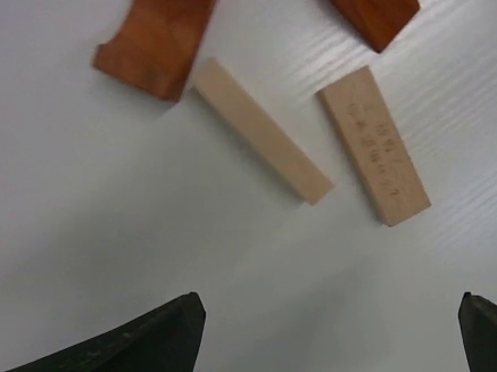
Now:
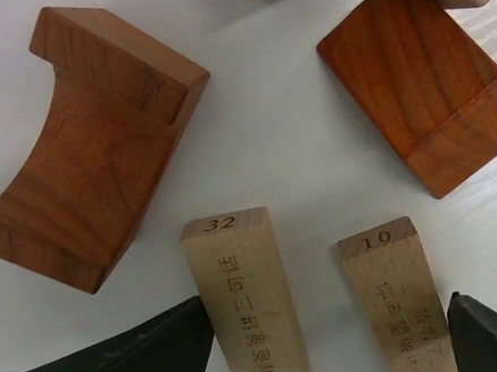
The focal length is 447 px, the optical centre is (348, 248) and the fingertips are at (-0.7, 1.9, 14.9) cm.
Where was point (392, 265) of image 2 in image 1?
[356, 89]
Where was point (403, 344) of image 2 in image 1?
[372, 155]
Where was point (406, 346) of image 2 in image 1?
[375, 157]
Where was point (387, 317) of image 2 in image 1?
[357, 132]
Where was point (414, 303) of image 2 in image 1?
[375, 119]
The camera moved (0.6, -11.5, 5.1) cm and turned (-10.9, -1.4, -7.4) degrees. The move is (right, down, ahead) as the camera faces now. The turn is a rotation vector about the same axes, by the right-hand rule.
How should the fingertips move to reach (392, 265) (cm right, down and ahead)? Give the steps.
Same point in image 1: (356, 89)
Lens distortion: small
Corrected for the turn = (356, 89) rotated by (10.9, 1.4, 7.4) degrees = (396, -12)
Parallax in y = -12 − 265 = -277 px
Pixels from centre = -12 − 248 = -260 px
Depth = (focal length × move down − pixels from centre × move ahead) / parallax = (447 × (-11.5) − (-260) × 5.1) / (-277) = (-5140.5 − (-1326)) / (-277) = -3814.5 / (-277) = 13.8 cm
Right of the camera = (x − centre x) × depth / focal length = (392 − 348) × 13.8 / 447 = 1.4 cm
Down from the camera = (y − centre y) × depth / focal length = (265 − 248) × 13.8 / 447 = 0.5 cm
Offset = (right, down, depth) − fingertips = (1.4, 0.5, 13.8) − (-0.7, 1.9, 14.9) = (2.1, -1.4, -1.1) cm
If I closed now, would that point be between the fingertips? maybe
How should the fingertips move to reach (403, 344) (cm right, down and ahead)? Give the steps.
Same point in image 1: (372, 155)
Lens distortion: small
Corrected for the turn = (372, 155) rotated by (10.9, 1.4, 7.4) degrees = (403, 66)
Parallax in y = 66 − 344 = -278 px
Pixels from centre = 66 − 248 = -182 px
Depth = (focal length × move down − pixels from centre × move ahead) / parallax = (447 × (-11.5) − (-182) × 5.1) / (-278) = (-5140.5 − (-928.2)) / (-278) = -4212.3 / (-278) = 15.2 cm
Right of the camera = (x − centre x) × depth / focal length = (403 − 348) × 15.2 / 447 = 1.9 cm
Down from the camera = (y − centre y) × depth / focal length = (344 − 248) × 15.2 / 447 = 3.3 cm
Offset = (right, down, depth) − fingertips = (1.9, 3.3, 15.2) − (-0.7, 1.9, 14.9) = (2.6, 1.4, 0.3) cm
If I closed now, would that point be between the fingertips? maybe
